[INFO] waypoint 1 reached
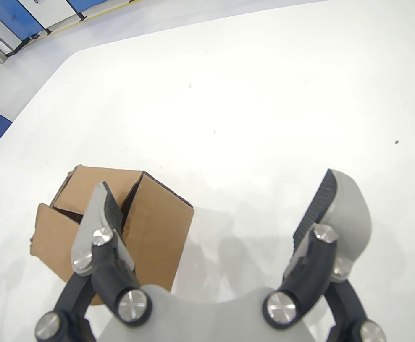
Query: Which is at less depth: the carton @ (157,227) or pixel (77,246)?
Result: pixel (77,246)
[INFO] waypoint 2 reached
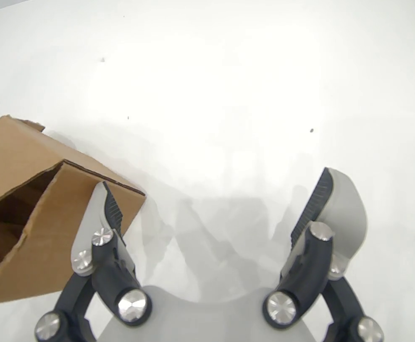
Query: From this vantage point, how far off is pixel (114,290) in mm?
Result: approx. 64 millimeters
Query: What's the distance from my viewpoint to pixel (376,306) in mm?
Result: approx. 117 millimeters
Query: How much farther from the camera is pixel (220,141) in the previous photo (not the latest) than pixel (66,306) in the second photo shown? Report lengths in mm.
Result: 164 millimeters
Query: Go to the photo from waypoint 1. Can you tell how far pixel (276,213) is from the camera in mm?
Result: approx. 174 millimeters
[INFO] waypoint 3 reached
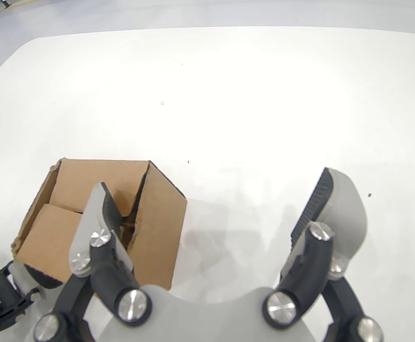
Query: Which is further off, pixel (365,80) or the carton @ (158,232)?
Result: pixel (365,80)
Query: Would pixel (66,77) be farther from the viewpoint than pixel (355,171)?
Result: yep
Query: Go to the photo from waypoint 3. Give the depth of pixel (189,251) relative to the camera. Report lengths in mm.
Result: approx. 178 millimeters
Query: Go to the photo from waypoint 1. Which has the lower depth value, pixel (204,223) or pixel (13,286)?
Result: pixel (204,223)
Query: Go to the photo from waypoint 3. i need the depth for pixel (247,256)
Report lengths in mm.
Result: approx. 168 millimeters
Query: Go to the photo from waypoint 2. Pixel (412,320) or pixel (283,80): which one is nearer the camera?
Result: pixel (412,320)
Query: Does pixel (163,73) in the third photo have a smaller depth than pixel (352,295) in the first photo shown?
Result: nope
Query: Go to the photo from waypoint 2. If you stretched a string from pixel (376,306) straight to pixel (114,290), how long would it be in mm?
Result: approx. 149 millimeters
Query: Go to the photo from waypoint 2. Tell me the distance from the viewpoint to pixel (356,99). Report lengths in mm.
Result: approx. 165 millimeters
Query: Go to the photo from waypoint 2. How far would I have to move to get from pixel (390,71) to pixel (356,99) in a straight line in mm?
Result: approx. 44 millimeters
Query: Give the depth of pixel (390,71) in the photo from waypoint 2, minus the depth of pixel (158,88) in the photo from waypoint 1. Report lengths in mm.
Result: -161 millimeters
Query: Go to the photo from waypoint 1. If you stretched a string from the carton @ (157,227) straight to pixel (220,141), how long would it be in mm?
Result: approx. 124 millimeters
